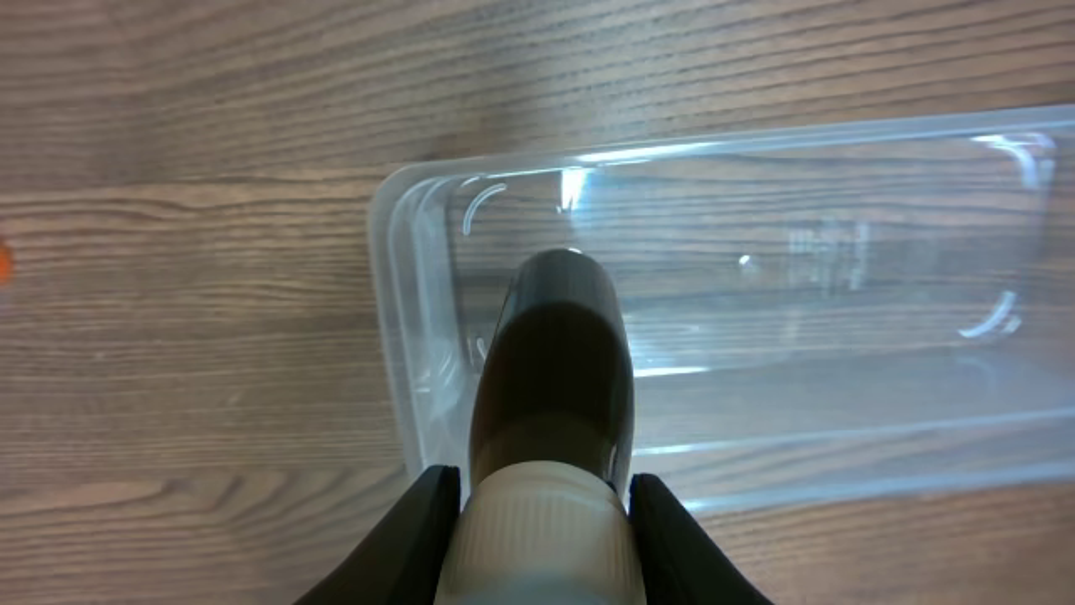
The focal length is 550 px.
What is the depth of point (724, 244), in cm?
27.4
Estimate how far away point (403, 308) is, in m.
0.279
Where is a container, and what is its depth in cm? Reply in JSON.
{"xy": [837, 259], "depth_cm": 27.8}
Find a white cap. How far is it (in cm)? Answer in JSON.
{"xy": [543, 543], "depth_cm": 7.3}
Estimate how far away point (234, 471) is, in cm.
30.3
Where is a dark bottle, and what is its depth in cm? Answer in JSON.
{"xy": [555, 409], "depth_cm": 10.2}
